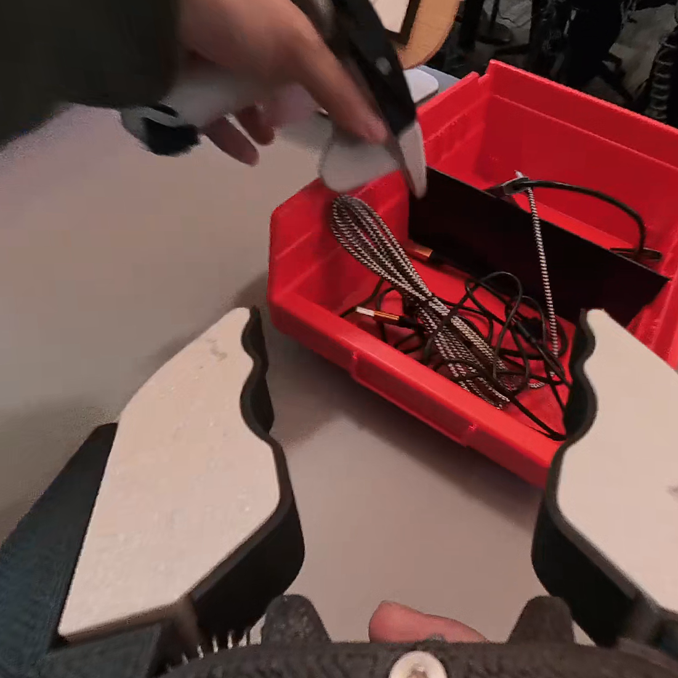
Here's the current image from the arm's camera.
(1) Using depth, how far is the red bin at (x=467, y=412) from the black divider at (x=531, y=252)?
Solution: roughly 15.1 cm
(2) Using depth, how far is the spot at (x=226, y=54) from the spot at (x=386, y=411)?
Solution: roughly 20.6 cm
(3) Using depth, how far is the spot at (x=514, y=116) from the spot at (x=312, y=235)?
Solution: roughly 24.9 cm
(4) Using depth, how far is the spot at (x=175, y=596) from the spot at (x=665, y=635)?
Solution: roughly 6.0 cm
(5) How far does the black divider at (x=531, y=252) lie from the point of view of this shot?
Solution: roughly 33.8 cm
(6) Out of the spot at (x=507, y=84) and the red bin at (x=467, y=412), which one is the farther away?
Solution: the spot at (x=507, y=84)
